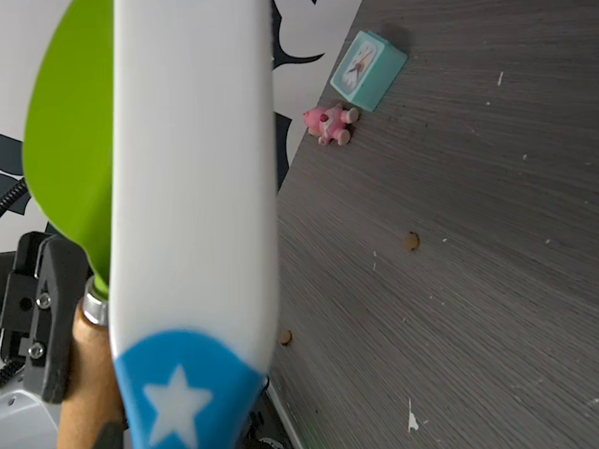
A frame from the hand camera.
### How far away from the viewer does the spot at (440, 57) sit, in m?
0.415

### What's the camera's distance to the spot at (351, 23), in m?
0.607

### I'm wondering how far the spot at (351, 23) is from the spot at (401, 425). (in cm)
47.3

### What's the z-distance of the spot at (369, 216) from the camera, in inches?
17.3

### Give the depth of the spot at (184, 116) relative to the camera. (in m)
0.074

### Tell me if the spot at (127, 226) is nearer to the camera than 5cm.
No.

